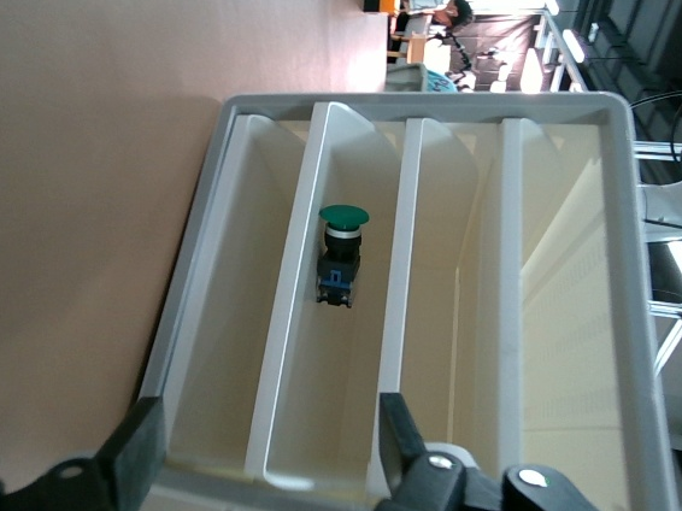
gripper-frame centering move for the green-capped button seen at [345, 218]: 4.3 cm right, 5.8 cm up.
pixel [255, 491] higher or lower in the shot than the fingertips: Lower.
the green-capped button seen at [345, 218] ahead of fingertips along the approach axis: 20.6 cm.
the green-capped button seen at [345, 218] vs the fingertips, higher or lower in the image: Higher.
